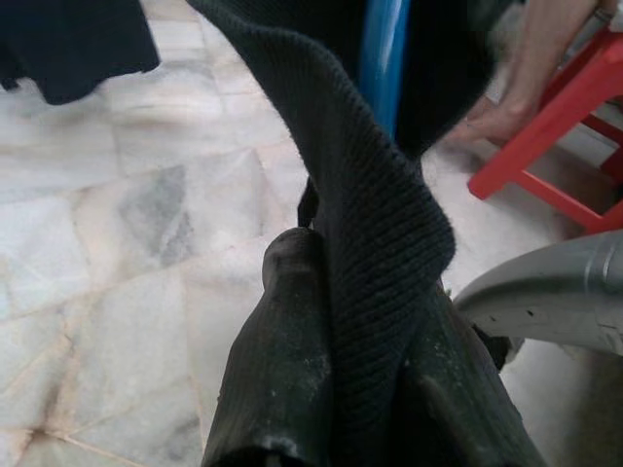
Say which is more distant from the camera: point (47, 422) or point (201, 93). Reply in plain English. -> Between point (47, 422) and point (201, 93), the one lying at greater depth is point (201, 93).
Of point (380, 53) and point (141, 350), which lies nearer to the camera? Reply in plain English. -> Looking at point (380, 53) and point (141, 350), the camera sits closer to point (380, 53).
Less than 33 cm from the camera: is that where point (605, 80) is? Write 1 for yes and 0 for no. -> 0
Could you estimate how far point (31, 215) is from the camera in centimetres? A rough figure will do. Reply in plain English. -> Seen from the camera, point (31, 215) lies at a depth of 81 cm.
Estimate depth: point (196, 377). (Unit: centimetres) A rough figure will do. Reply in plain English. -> Point (196, 377) has a depth from the camera of 72 cm.
